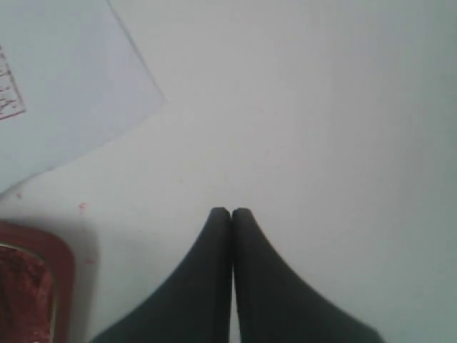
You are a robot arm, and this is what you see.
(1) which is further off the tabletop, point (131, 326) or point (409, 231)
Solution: It's point (131, 326).
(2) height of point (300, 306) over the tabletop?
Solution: It's 139 millimeters up.
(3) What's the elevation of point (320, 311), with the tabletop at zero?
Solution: Its height is 141 millimeters.
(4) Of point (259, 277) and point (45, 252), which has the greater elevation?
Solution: It's point (259, 277).
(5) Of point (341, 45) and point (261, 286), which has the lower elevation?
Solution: Point (341, 45) is lower.
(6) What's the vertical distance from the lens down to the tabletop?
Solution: The camera is at 200 millimeters.
